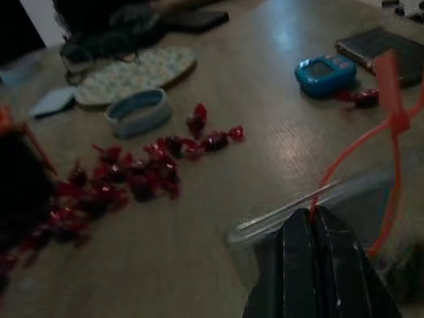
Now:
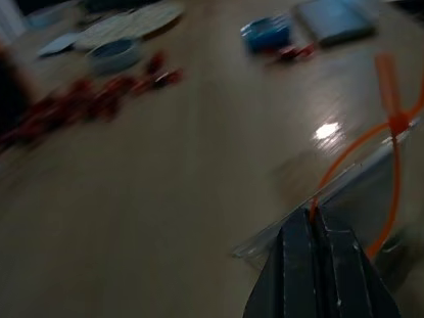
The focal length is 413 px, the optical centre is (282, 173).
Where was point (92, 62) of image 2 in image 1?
[116, 122]
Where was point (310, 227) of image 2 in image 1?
on the gripper
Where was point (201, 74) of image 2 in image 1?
[267, 127]
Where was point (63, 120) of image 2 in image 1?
[109, 200]
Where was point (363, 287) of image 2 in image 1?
on the gripper
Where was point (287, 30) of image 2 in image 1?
[354, 69]
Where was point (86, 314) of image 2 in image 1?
out of view
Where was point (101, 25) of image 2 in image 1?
[98, 76]
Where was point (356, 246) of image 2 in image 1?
on the gripper
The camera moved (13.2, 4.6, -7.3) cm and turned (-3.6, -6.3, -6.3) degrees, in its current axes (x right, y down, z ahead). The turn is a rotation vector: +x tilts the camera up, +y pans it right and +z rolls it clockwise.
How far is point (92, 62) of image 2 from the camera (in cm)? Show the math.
Same point in image 1: (116, 122)
Lens distortion: small
Without the rotation = (116, 122) rotated by (3.6, 6.3, 6.3) degrees = (173, 83)
Shift in x = 173 - 92 = 81 px
Pixels from centre = 173 - 282 = -109 px
Depth = (focal length × move right - pixels from centre × move ahead) / shift = (413 × 13.2 - (-109) × (-7.3)) / 81 = (5451.6 - 795.7) / 81 = 4655.9 / 81 = 57.5 cm
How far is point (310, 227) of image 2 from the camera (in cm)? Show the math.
Same point in image 1: it moves with the camera, so can't triangulate
Estimated depth ≈ 9.6 cm
